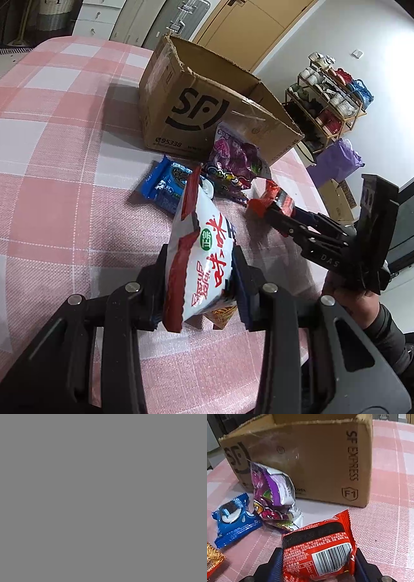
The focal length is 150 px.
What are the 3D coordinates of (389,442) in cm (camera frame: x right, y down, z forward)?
(18.6, -13.8, 30.3)

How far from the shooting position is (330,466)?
15.3 centimetres

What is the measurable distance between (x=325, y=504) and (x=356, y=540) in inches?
2.61

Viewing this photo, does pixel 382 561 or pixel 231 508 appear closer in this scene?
pixel 382 561

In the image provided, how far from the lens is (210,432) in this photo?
99.12 inches

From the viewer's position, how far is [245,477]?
0.754 feet

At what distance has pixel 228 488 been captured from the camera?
290mm

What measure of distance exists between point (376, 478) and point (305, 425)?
0.143 meters

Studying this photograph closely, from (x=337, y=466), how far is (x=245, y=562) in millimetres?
153

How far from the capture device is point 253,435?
160mm

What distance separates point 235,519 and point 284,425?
0.431 ft

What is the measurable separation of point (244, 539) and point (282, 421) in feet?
0.840

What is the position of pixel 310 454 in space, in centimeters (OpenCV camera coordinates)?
(-0.1, -4.5, 15.1)

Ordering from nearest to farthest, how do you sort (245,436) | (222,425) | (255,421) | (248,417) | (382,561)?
(382,561), (245,436), (255,421), (248,417), (222,425)

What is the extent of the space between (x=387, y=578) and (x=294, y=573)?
0.237 ft

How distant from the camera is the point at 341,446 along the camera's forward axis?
131 mm

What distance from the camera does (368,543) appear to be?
14.4 cm

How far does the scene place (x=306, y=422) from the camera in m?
0.127

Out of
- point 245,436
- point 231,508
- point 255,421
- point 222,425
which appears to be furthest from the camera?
point 222,425

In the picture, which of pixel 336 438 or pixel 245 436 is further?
pixel 245 436

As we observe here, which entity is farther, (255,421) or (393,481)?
(255,421)

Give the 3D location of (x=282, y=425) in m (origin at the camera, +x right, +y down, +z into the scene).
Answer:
(-0.029, -0.074, 0.138)

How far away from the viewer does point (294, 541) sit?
126mm
